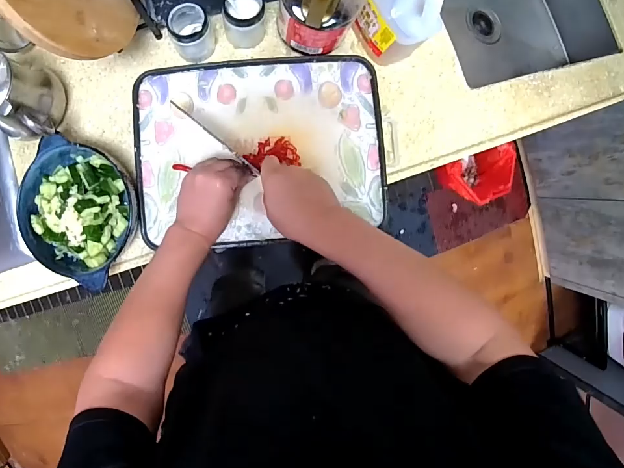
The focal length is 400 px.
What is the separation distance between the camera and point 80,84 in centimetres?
56.3

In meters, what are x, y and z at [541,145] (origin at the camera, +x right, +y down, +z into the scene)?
(0.959, -0.340, 1.432)

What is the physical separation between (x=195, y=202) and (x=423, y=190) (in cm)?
117.5

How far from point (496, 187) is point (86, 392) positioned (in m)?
1.360

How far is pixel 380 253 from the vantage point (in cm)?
42.9

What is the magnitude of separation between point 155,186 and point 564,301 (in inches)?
69.81

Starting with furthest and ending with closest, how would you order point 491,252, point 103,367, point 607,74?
point 491,252 > point 607,74 > point 103,367

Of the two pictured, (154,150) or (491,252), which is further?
(491,252)

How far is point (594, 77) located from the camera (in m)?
0.712

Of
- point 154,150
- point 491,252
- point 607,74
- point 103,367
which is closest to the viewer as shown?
point 103,367

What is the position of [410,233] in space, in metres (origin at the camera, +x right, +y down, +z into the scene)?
(0.395, 0.003, 1.567)

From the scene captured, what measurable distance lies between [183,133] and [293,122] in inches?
6.76

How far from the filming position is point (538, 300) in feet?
5.727

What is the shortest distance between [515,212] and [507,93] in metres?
1.158

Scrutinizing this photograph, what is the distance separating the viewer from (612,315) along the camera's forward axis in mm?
1303

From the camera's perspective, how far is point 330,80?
60.7cm

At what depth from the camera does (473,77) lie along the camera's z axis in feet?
2.825

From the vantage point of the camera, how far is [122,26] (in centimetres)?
43.0

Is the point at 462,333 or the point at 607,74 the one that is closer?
the point at 462,333

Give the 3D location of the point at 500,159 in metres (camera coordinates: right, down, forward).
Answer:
(0.699, -0.260, 1.338)

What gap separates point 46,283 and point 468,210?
1.493 metres

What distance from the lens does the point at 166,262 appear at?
470mm

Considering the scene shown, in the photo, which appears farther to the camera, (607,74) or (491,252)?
(491,252)
